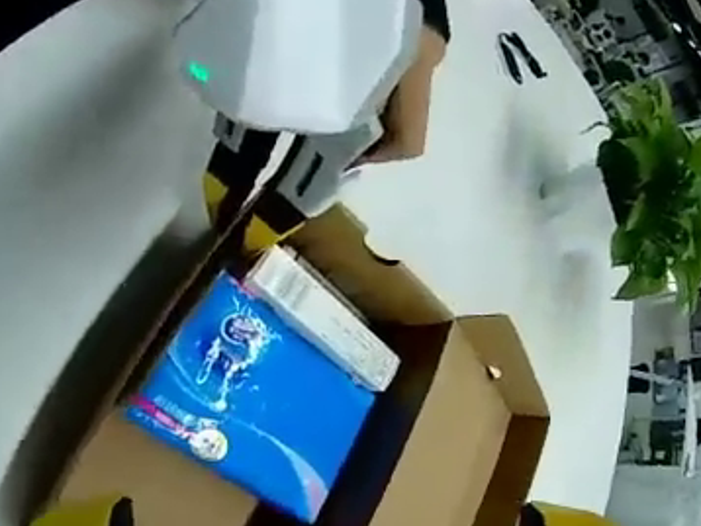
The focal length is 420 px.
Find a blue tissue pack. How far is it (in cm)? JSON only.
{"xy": [237, 394], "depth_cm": 22.0}
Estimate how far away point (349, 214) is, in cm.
23.7
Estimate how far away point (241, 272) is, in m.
0.237
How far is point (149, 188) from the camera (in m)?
0.264
